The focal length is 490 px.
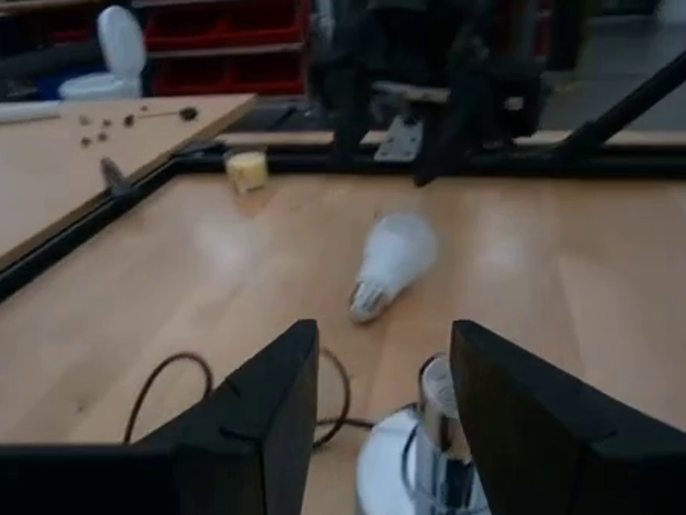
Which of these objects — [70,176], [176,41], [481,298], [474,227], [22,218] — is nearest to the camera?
[481,298]

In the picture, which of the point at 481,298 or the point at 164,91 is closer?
the point at 481,298

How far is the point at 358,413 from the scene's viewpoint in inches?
11.96

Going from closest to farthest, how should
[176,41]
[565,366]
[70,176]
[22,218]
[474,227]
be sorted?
[565,366]
[474,227]
[22,218]
[70,176]
[176,41]

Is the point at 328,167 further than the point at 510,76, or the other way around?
the point at 328,167

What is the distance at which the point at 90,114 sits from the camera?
1.037m

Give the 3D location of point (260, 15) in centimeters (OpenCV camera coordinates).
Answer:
(-47.5, -138.6, 281.2)

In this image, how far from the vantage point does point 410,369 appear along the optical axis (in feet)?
1.089

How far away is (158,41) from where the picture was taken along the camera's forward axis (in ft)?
9.608

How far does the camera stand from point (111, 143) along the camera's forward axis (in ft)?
2.725

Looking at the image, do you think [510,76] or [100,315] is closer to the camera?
[510,76]

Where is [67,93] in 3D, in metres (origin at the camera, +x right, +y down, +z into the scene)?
(-1.372, -0.816, 2.425)

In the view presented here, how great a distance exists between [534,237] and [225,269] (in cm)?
29.1

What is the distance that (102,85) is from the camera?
2.408 m

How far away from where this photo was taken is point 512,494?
78mm

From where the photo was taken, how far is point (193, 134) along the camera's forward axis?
0.844 m

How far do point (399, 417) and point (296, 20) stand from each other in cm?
285.3

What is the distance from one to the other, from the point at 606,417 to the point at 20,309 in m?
0.494

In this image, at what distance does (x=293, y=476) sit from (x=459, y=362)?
0.041m

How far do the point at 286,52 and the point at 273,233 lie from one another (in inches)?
103.87

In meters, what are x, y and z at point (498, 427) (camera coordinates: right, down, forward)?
(0.026, 0.028, 0.082)

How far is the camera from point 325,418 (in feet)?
0.992

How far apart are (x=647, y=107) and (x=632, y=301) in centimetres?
24.9
